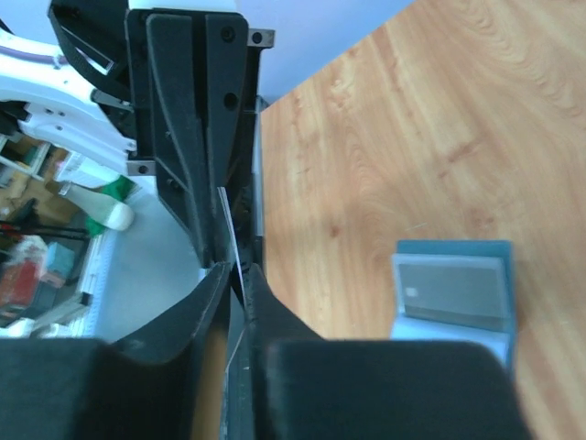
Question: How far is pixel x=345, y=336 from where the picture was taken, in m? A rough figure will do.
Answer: 0.43 meters

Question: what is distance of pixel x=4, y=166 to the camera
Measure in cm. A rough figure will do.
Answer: 366 centimeters

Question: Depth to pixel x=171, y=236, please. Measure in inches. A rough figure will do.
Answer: 30 inches

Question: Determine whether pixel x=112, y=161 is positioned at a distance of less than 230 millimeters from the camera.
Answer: No

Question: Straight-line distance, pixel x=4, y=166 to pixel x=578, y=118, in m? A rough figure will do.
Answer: 4.58 meters

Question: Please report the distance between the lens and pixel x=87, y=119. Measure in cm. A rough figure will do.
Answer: 45 centimeters

